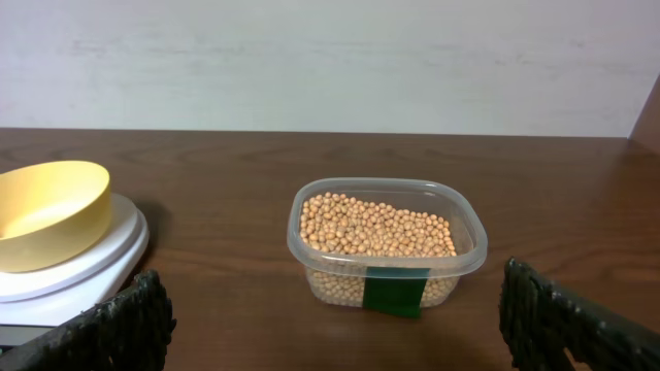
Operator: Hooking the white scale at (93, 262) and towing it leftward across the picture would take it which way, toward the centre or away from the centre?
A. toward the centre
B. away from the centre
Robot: B.
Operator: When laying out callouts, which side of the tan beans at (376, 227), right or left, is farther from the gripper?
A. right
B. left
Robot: A.
